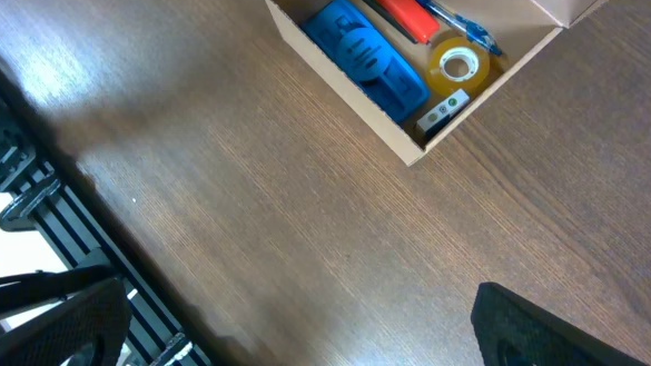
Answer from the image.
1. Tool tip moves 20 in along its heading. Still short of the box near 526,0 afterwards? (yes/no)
No.
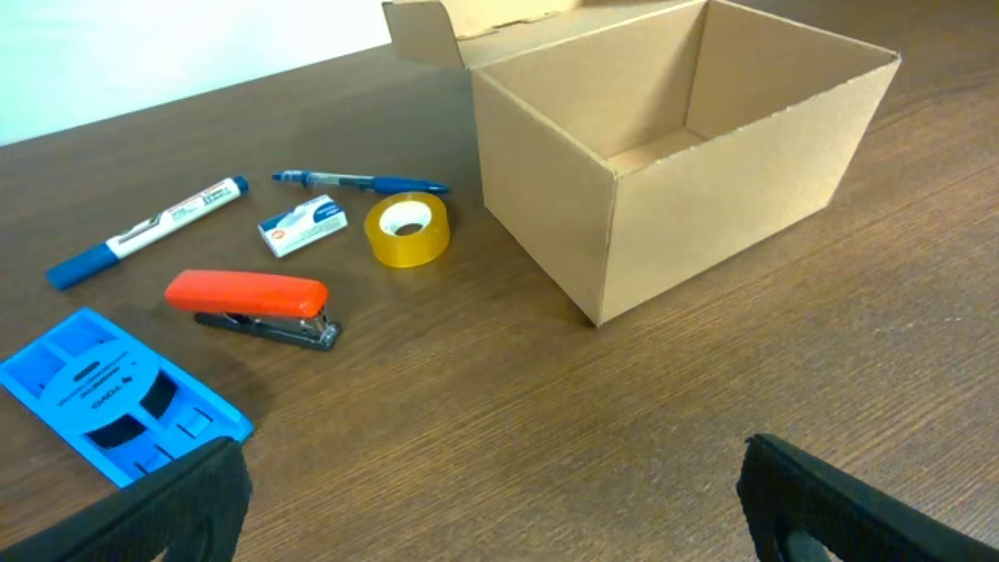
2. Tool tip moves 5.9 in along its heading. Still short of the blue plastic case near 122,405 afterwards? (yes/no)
No.
